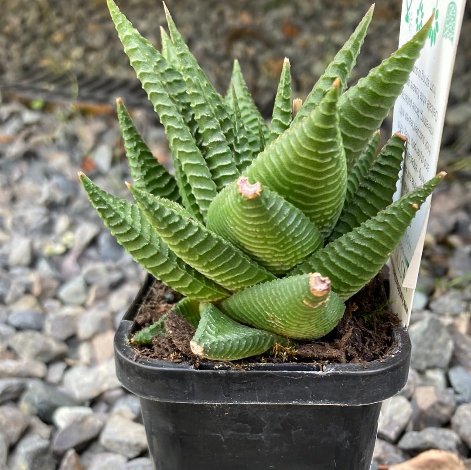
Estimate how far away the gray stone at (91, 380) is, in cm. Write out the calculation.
Edge pixels: (63, 388), (116, 373)
Real size ~ 2.4 cm
Size in pixels = sqrt((116 - 63)**2 + (388 - 373)**2) = 55 px
Focal length ~ 550 px
Distance = focal length * real size / size in pixels = 550 * 2.4 / 55 = 24.0 cm
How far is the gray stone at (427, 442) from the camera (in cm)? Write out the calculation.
Edge pixels: (397, 444), (462, 445)
Real size ~ 2.4 cm
Size in pixels = sqrt((462 - 397)**2 + (445 - 444)**2) = 65 px
Distance = focal length * real size / size in pixels = 550 * 2.4 / 65 = 20.3 cm
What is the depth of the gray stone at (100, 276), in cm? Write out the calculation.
Edge pixels: (81, 274), (124, 276)
Real size ~ 2.4 cm
Size in pixels = sqrt((124 - 81)**2 + (276 - 274)**2) = 43 px
Distance = focal length * real size / size in pixels = 550 * 2.4 / 43 = 30.7 cm
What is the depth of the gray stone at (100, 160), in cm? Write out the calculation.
Edge pixels: (103, 143), (103, 173)
Real size ~ 2.2 cm
Size in pixels = 173 - 143 = 30 px
Distance = focal length * real size / size in pixels = 550 * 2.2 / 30 = 40.3 cm
